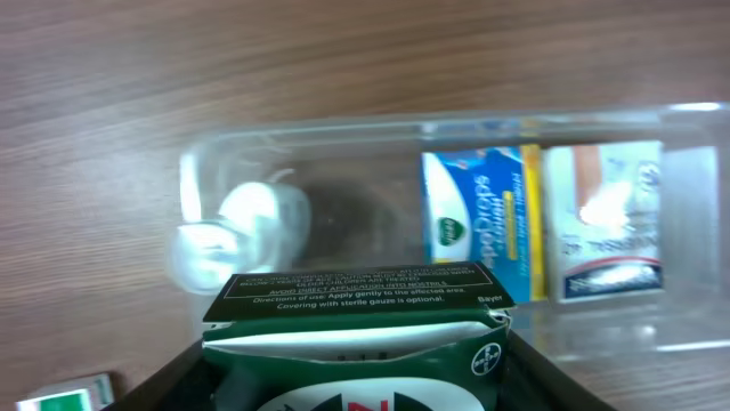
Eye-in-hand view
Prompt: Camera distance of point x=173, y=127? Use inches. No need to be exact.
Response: About 11 inches

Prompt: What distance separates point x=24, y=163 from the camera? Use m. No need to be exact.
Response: About 0.28 meters

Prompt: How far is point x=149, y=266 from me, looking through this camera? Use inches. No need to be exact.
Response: About 11 inches

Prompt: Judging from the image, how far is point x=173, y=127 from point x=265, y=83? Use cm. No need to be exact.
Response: About 8 centimeters

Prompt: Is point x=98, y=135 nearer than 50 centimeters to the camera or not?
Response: Yes

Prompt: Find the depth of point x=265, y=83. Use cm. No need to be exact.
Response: About 28 centimeters

